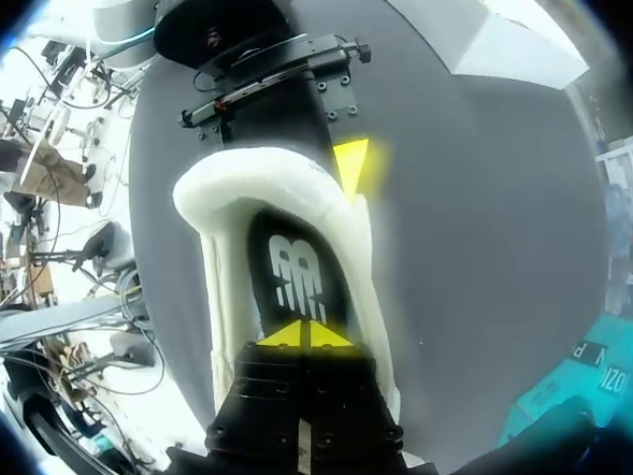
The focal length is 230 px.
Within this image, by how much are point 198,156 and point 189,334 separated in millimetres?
172

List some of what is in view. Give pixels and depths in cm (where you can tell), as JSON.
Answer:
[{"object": "padded collar", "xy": [214, 193]}, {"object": "black insole", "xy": [296, 270], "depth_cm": 12.7}]

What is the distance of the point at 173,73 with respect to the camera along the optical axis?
19.1cm

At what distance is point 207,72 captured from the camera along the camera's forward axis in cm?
11.3

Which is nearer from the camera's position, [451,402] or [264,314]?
[264,314]

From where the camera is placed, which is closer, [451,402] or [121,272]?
[451,402]

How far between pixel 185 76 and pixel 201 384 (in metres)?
0.353

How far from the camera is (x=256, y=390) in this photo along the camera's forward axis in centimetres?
6.4

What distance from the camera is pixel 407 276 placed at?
0.163 m

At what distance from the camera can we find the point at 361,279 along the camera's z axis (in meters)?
0.083

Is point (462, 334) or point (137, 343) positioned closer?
point (462, 334)

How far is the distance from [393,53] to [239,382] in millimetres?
278

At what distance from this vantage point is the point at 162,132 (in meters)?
0.188

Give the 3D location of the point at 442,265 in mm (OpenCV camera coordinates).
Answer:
(100, 22, 160)

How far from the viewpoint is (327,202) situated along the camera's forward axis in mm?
76

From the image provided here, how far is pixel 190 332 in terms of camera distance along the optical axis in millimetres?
182

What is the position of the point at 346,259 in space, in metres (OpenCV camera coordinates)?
(0.011, 0.008, 0.082)

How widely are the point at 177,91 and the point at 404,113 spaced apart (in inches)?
9.72
